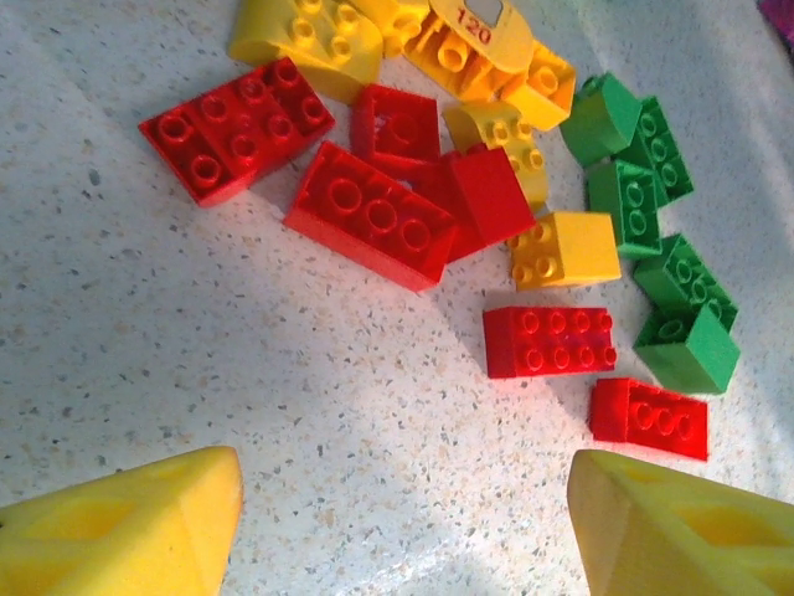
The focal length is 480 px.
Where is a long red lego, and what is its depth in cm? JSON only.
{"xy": [475, 185], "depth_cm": 19.7}
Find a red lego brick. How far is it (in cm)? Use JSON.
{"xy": [236, 133], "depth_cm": 16.9}
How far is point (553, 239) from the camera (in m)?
0.217
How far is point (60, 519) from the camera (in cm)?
6.6
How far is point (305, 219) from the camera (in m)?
0.175
